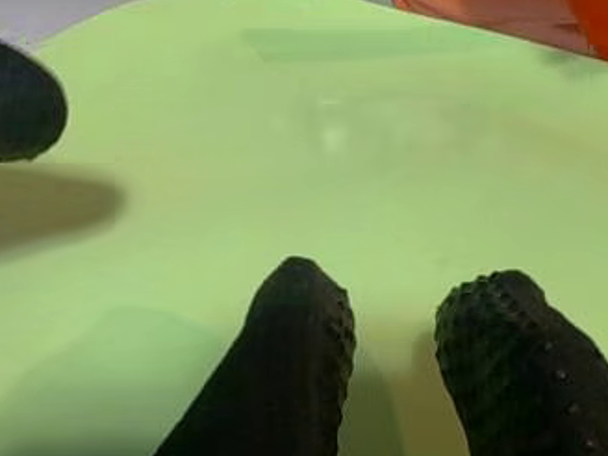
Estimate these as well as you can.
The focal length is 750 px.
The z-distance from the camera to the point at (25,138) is 12.4 cm.
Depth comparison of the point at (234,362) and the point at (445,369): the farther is the point at (445,369).
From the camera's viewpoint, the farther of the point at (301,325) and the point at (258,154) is the point at (258,154).
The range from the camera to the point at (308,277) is 9.4 cm.
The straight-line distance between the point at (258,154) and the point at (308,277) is 9.5 cm.
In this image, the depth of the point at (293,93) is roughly 21.3 cm.
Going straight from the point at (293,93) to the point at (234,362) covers 14.5 cm.
